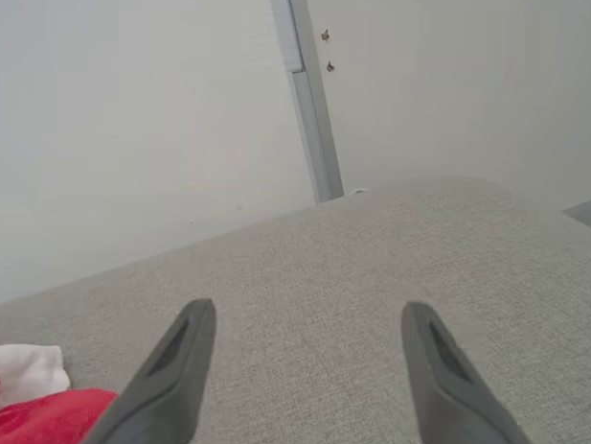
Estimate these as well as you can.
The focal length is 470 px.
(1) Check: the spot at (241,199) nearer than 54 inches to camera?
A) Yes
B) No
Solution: A)
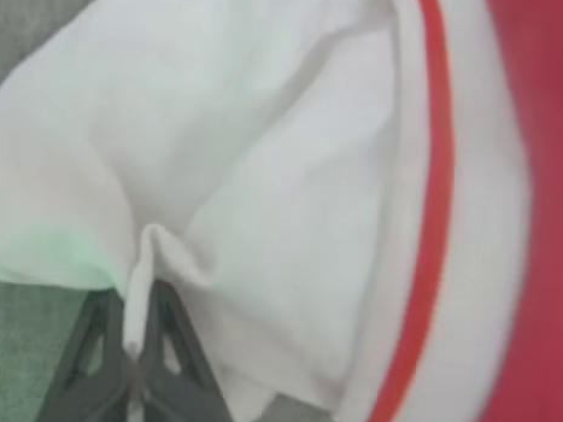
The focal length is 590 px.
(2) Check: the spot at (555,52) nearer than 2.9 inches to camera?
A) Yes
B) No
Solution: B)
